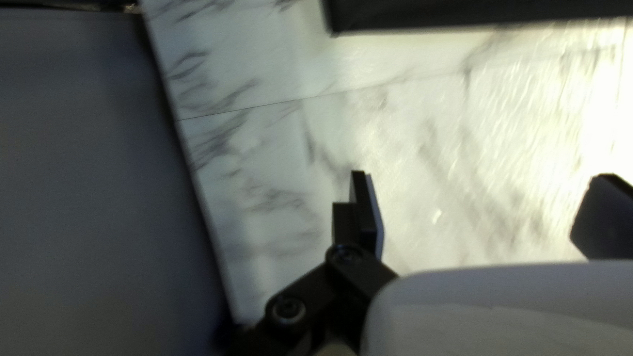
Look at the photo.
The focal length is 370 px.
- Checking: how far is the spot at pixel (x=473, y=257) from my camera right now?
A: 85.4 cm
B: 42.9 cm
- B
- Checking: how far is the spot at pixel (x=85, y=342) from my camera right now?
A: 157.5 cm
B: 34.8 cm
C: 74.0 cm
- B
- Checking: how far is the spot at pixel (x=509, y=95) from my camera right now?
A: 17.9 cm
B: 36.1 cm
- B
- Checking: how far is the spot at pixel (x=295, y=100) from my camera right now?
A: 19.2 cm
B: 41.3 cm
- B
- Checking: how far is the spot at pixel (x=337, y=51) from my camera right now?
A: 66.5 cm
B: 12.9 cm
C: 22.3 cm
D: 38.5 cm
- D
